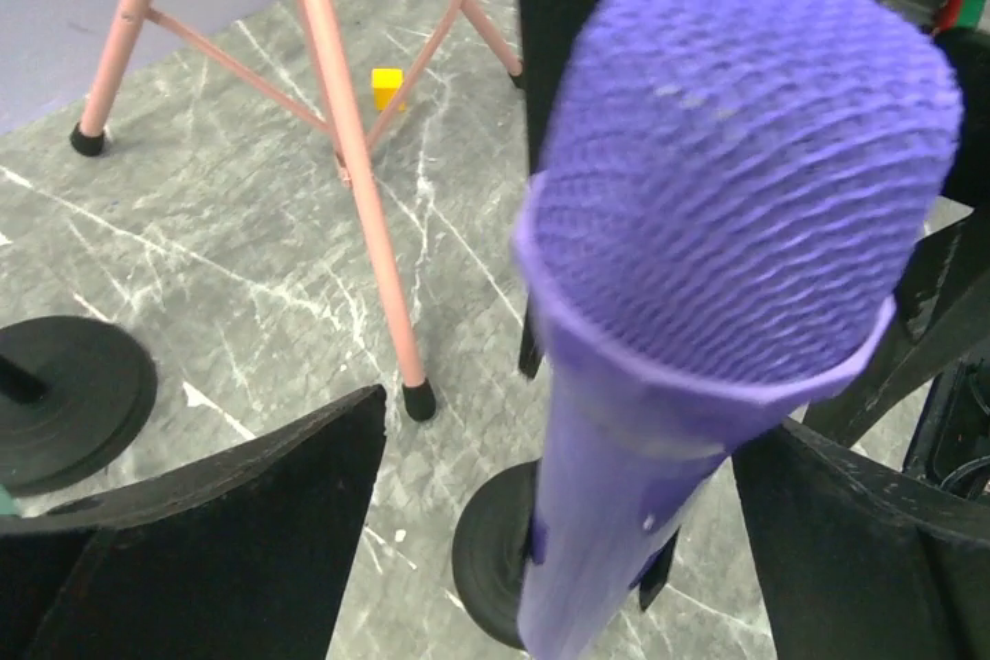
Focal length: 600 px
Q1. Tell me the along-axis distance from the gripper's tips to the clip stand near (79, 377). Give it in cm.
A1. 12.1 cm

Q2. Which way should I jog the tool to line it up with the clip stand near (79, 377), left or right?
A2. left

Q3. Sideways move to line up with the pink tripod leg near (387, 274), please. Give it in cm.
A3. left by 10.8 cm

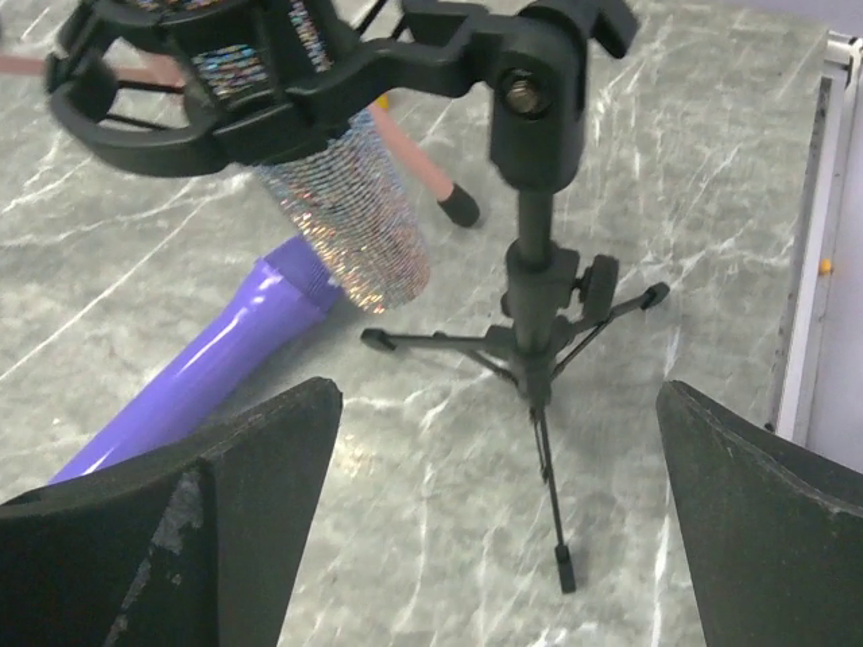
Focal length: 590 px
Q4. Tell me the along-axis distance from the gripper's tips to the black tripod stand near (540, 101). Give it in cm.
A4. 2.4 cm

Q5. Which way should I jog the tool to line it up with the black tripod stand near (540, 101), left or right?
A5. right

